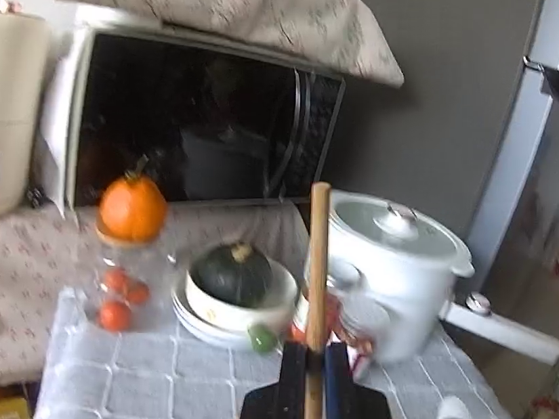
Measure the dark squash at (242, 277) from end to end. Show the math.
Actual size ≈ 9.6 cm
Opposite edges: (203, 255), (267, 291)
Size in pixels = √((267 − 203)² + (291 − 255)²) = 73 px
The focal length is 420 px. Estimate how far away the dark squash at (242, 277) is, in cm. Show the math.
Depth = focal length × actual size ÷ size in pixels = 420 × 9.6 ÷ 73 = 55.2 cm
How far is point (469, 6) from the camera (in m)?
0.68
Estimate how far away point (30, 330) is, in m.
0.54
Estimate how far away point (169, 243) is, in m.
0.66
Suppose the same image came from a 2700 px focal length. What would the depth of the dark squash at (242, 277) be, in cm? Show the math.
Depth = focal length × actual size ÷ size in pixels = 2700 × 9.6 ÷ 73 = 355.1 cm
